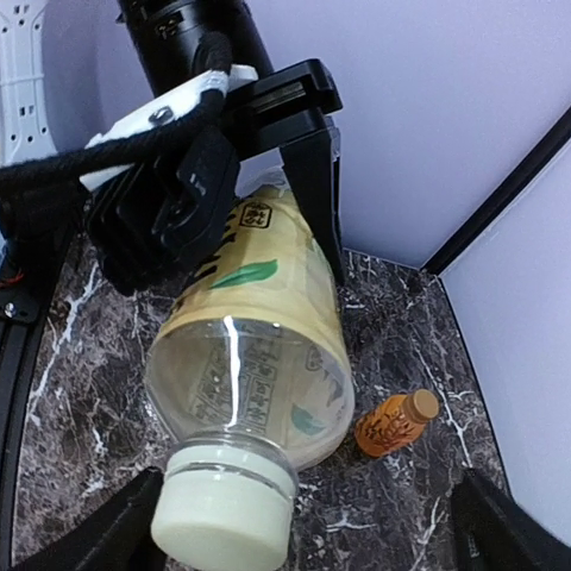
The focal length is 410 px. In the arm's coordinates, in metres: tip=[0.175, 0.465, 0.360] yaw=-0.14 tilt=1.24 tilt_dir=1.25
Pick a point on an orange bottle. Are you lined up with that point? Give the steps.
Orange bottle: pixel (390, 428)
Where the gripper would land if lowered straight down: (149, 551)
Gap right in the image ≈ 0.245 m
Gap up in the image ≈ 0.163 m
Image right, in the arm's axes = (cos(yaw), sin(yaw)) = (cos(-0.14), sin(-0.14)) = (0.990, -0.140)
Image up, in the arm's axes = (-sin(yaw), cos(yaw)) = (0.140, 0.990)
Move = gap right * image right + gap up * image up = 0.245 * (0.990, -0.140) + 0.163 * (0.140, 0.990) = (0.265, 0.127) m
Target = tip + move = (0.175, 0.465) + (0.265, 0.127) = (0.440, 0.592) m
Length of the move = sqrt(0.265^2 + 0.127^2) = 0.294 m
Lined up (within 0.02 m)? 0.294 >= 0.02, so no
